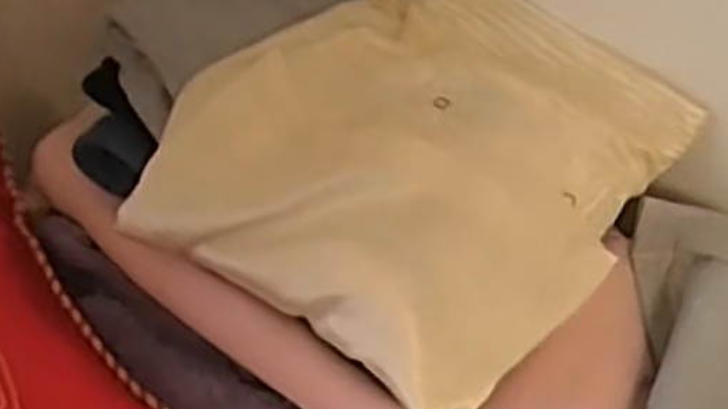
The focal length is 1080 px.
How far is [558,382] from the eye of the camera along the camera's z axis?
1.860 ft

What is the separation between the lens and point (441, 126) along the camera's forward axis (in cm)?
61.3

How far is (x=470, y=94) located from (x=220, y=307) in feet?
0.63

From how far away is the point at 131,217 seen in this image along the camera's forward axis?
0.59 m

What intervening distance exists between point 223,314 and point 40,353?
10.2cm

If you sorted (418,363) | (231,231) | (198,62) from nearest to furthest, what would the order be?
1. (418,363)
2. (231,231)
3. (198,62)

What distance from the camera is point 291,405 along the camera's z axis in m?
0.61

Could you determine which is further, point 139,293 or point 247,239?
point 139,293

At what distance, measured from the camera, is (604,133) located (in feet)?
2.04

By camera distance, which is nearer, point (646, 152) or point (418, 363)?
point (418, 363)

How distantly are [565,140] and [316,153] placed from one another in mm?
141

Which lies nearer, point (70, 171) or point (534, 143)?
point (534, 143)

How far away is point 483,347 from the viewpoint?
21.36 inches

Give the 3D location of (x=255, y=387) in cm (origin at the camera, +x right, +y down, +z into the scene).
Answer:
(-6.2, 10.5, 62.5)

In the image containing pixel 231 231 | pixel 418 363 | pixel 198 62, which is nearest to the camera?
pixel 418 363

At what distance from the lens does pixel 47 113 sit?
81.7cm

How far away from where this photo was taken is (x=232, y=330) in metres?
0.63

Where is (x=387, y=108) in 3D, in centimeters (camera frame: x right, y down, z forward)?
(1.4, -5.6, 63.2)

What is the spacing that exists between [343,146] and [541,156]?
11.0cm

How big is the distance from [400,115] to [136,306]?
0.664ft

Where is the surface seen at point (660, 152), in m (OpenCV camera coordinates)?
(0.173, -0.031, 0.627)

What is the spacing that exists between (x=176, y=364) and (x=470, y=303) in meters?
0.20

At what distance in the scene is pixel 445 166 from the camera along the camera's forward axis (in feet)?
1.92
